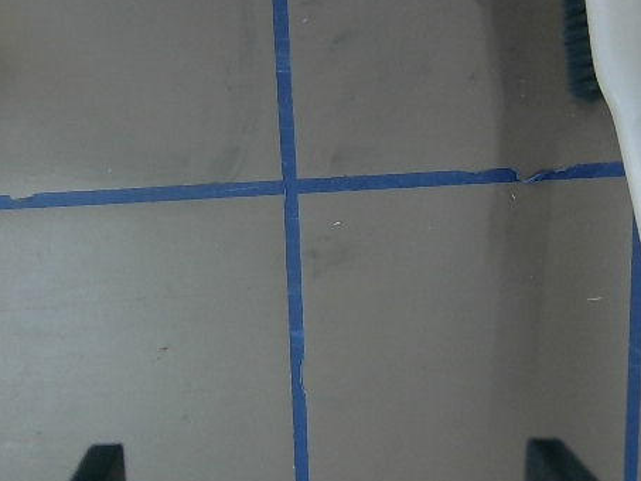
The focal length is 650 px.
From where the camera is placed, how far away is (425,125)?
44.1 cm

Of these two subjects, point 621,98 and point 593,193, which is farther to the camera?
point 593,193

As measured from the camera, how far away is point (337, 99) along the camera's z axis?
43.4 centimetres

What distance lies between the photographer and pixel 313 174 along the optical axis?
0.442 m

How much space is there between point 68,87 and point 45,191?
73mm

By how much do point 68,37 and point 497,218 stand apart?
1.024ft

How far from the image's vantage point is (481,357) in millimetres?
474

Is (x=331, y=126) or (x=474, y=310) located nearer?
(x=331, y=126)

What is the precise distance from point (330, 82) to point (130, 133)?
0.138 meters

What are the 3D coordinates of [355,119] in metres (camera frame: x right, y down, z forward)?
(0.024, -0.081, 0.438)

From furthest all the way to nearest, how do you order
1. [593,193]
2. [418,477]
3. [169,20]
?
[418,477], [593,193], [169,20]

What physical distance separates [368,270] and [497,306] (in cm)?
9.4

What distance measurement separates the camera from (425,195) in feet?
1.476

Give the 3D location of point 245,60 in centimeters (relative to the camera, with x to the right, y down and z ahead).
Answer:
(-4.9, -11.9, 42.6)

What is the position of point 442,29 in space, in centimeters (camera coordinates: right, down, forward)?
(8.0, -13.9, 43.0)

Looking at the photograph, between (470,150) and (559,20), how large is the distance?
0.102 meters

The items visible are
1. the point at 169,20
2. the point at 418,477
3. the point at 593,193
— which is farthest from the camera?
the point at 418,477

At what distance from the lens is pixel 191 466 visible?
47.6 cm

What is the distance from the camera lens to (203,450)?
0.474m

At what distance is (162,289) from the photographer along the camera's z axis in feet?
1.479

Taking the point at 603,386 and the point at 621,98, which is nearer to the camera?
the point at 621,98

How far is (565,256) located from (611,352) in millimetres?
79

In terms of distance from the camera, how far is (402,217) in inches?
17.79
